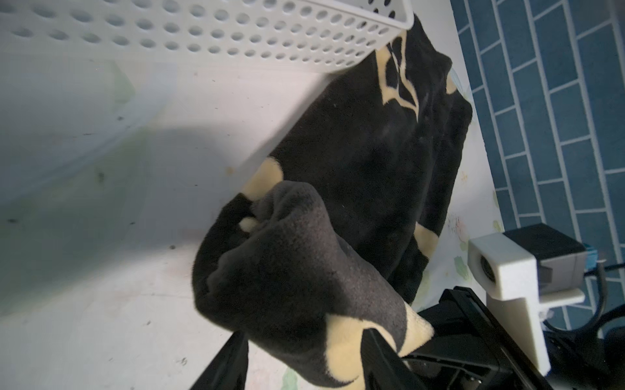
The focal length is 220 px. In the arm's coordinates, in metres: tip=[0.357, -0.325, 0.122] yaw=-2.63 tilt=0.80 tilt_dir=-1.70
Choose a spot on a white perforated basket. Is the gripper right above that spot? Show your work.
White perforated basket: at (320, 35)
Where the gripper would land: (242, 281)
Offset right in the image ≈ 0.037 m
Offset up in the image ≈ 0.184 m
Image right, in the arm's axes = (cos(yaw), sin(yaw)) = (cos(-2.63), sin(-2.63)) = (-0.872, -0.490)
Image up, in the arm's axes = (-sin(yaw), cos(yaw)) = (0.490, -0.872)
Move = offset right · image right + offset up · image up = 0.037 · (-0.872, -0.490) + 0.184 · (0.490, -0.872) = (0.058, -0.179) m
Target = tip + move = (0.357, -0.325) + (0.058, -0.179) = (0.415, -0.504) m
Distance to move = √(0.058² + (-0.179)²) = 0.188 m
Lined up (within 0.02 m)? 0.188 ≥ 0.02, so no
